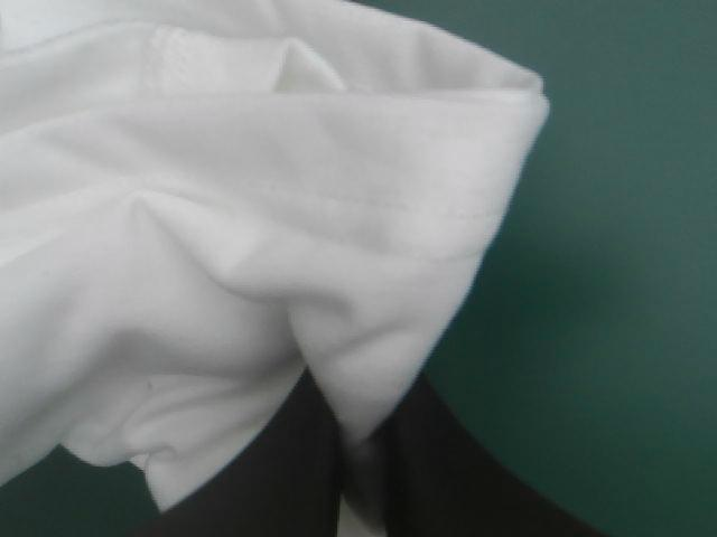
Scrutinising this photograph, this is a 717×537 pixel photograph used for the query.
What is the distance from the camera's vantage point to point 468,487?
0.070 m

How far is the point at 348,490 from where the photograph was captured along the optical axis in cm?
10.5

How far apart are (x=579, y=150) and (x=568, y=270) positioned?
0.104ft

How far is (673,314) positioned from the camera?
146 millimetres

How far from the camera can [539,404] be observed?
15.8 cm

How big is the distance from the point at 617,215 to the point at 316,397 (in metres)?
0.095

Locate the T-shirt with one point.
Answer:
[225, 224]

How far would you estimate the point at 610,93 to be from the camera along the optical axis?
5.43 inches

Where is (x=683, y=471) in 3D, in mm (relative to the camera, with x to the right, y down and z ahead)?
(91, 64, 155)

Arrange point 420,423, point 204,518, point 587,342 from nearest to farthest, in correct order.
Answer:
1. point 204,518
2. point 420,423
3. point 587,342

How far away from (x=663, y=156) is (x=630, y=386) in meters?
0.062

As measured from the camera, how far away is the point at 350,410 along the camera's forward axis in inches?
3.73

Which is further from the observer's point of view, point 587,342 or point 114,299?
point 587,342

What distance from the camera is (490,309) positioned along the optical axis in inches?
6.08

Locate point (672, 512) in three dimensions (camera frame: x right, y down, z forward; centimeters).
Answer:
(9.0, 7.7, 15.9)

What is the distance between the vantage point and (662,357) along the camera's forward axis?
149mm

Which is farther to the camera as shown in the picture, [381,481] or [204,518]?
[381,481]

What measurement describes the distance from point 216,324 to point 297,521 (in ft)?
0.199
